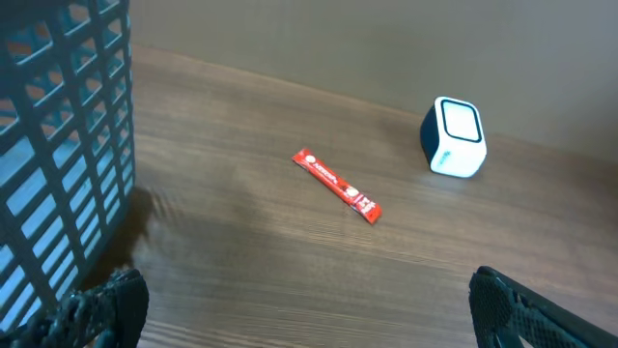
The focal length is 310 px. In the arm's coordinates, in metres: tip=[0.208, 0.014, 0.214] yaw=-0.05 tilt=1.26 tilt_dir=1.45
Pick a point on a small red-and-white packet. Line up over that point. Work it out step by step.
Small red-and-white packet: at (368, 208)
Going straight down, the gripper lands: below the image
Error right in the image ≈ 0.134 m
Error up in the image ≈ 0.236 m
Image right, in the arm's axes = (cos(yaw), sin(yaw)) = (cos(-0.05), sin(-0.05)) = (0.999, -0.050)
Image up, in the arm's axes = (-sin(yaw), cos(yaw)) = (0.050, 0.999)
Move = error right × image right + error up × image up = 0.134 × (0.999, -0.050) + 0.236 × (0.050, 0.999) = (0.146, 0.229) m
Target = tip + move = (0.208, 0.014) + (0.146, 0.229) = (0.354, 0.243) m
Length of the move = √(0.146² + 0.229²) = 0.272 m
Already lined up (within 0.02 m)? 0.272 ≥ 0.02, so no
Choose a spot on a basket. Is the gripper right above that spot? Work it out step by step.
Basket: at (68, 159)
Going straight down, the gripper lands: below the image
Error right in the image ≈ -0.139 m
Error up in the image ≈ 0.101 m
Image right, in the arm's axes = (cos(yaw), sin(yaw)) = (cos(-0.05), sin(-0.05)) = (0.999, -0.050)
Image up, in the arm's axes = (-sin(yaw), cos(yaw)) = (0.050, 0.999)
Move = error right × image right + error up × image up = -0.139 × (0.999, -0.050) + 0.101 × (0.050, 0.999) = (-0.134, 0.108) m
Target = tip + move = (0.208, 0.014) + (-0.134, 0.108) = (0.074, 0.122) m
Length of the move = √((-0.134)² + 0.108²) = 0.172 m
Lined up (within 0.02 m)? 0.172 ≥ 0.02, so no
